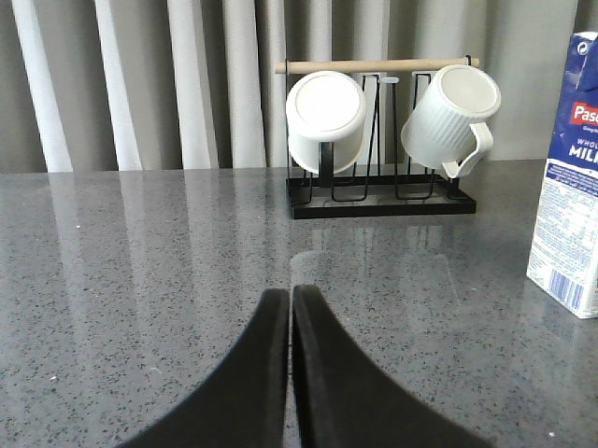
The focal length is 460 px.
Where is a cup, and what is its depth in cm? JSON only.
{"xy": [445, 126], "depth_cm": 49.3}
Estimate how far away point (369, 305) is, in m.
0.366
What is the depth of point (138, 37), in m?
0.709
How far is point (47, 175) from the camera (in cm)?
73.4
